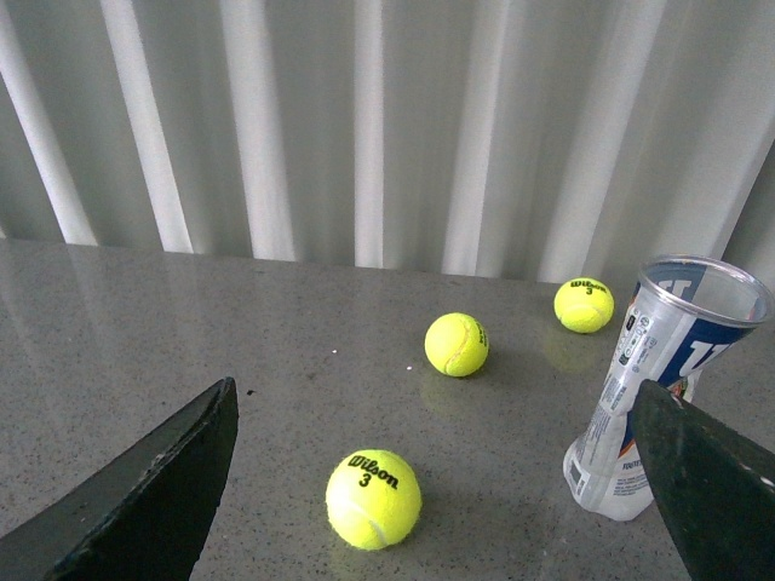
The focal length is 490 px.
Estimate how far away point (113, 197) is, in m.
0.73
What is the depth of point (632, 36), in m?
0.53
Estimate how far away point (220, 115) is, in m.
0.64
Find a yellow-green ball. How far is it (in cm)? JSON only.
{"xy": [583, 299], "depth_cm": 58.0}
